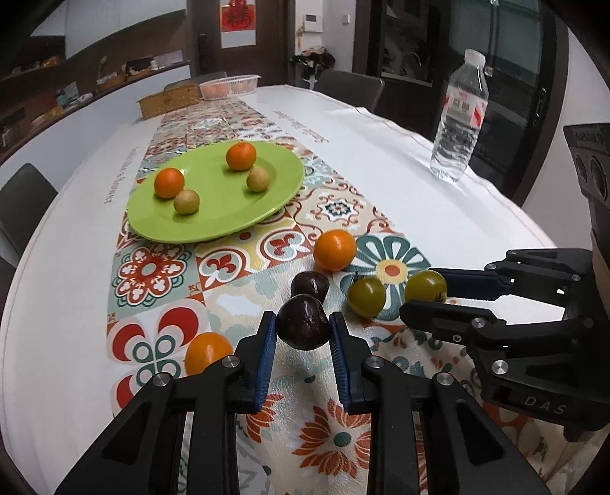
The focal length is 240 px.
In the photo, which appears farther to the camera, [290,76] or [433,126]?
[290,76]

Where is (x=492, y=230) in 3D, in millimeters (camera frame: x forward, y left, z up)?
(234, -254, 38)

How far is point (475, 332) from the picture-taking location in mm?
76

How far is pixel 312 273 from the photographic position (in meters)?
0.160

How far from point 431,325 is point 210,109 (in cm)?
80.7

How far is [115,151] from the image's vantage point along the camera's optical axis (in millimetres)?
442

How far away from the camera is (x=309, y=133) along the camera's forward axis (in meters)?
0.399

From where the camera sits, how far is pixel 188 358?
0.374ft

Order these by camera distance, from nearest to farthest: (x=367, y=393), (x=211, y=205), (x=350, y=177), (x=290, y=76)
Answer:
1. (x=367, y=393)
2. (x=211, y=205)
3. (x=350, y=177)
4. (x=290, y=76)

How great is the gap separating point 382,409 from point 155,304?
18.0 cm

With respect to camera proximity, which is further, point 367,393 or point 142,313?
point 142,313

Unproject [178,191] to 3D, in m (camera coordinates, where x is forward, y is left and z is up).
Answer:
(0.244, 0.148, 0.080)

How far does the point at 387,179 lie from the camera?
291 mm

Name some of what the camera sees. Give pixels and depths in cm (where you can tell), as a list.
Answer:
- small basket (229,84): 68.2 cm
- water bottle (459,125)
- green plate (213,221): 21.0 cm
- large orange (334,249): 17.0 cm

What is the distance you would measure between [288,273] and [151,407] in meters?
0.143

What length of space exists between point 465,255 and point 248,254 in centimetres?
21.6

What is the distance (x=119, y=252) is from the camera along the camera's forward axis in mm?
197

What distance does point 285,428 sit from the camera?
110 mm
